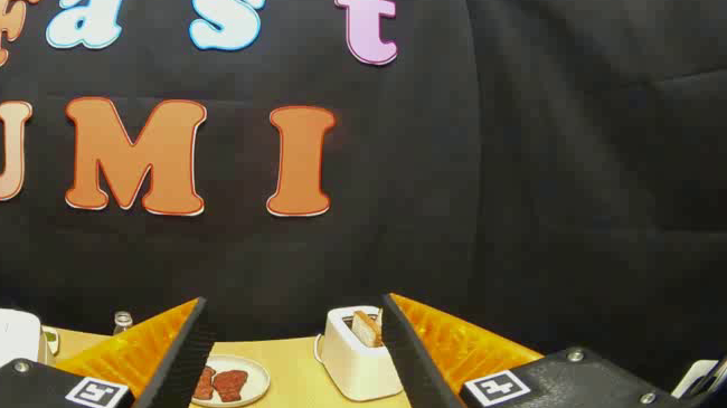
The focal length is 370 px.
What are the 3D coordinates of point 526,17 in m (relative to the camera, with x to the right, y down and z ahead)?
(0.511, -0.575, 0.843)

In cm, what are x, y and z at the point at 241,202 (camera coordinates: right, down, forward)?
(-29.5, 0.2, 83.5)

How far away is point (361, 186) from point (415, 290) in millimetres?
406

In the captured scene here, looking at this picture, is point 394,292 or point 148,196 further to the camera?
point 394,292

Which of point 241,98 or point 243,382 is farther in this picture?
point 241,98

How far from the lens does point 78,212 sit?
2.247ft

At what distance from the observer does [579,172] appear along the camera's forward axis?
0.753 meters

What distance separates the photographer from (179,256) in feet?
2.632

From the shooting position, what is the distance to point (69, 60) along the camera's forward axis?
602 millimetres

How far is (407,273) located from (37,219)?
104.0 centimetres

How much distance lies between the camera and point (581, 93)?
734 millimetres

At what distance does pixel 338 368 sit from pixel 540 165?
71.1 centimetres

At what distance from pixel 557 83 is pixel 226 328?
1129 mm

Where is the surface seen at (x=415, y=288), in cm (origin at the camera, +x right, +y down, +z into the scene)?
(16.4, 29.4, 106.0)

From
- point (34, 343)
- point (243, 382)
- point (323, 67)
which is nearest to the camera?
point (34, 343)

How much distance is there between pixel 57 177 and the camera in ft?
2.124

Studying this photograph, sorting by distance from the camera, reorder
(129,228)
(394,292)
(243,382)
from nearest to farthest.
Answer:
(243,382)
(129,228)
(394,292)

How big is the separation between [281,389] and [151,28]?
1002 mm

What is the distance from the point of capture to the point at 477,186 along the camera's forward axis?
1071mm

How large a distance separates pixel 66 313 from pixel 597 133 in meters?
1.455

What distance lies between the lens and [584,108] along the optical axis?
0.731 metres

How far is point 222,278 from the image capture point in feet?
2.789

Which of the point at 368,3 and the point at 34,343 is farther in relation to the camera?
the point at 368,3
